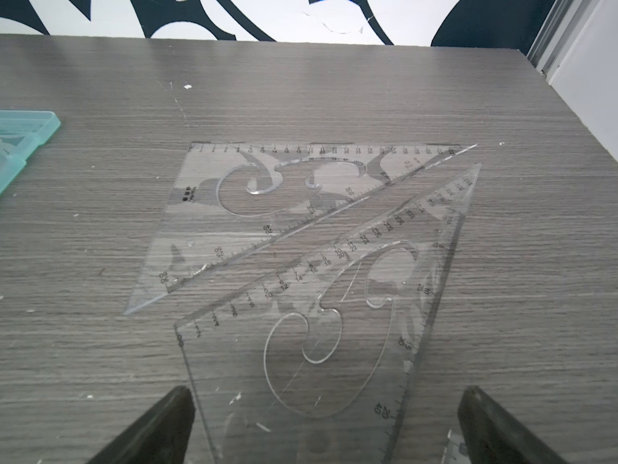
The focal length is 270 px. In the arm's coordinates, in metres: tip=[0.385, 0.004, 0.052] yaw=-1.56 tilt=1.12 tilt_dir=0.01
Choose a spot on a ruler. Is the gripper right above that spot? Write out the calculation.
Ruler: pixel (303, 350)
Where the gripper would land: (336, 415)
Offset right in the picture ≈ -0.018 m
Offset up in the picture ≈ 0.027 m
Picture right, in the arm's axes = (cos(yaw), sin(yaw)) = (cos(-1.56), sin(-1.56)) = (0.011, -1.000)
Picture up, in the arm's axes = (-sin(yaw), cos(yaw)) = (1.000, 0.011)
Move = offset right · picture right + offset up · picture up = -0.018 · (0.011, -1.000) + 0.027 · (1.000, 0.011) = (0.027, 0.018) m
Target = tip + move = (0.385, 0.004) + (0.027, 0.018) = (0.412, 0.022) m
Distance to move = √(0.027² + 0.018²) = 0.032 m
Lined up (within 0.02 m)? 0.032 ≥ 0.02, so no
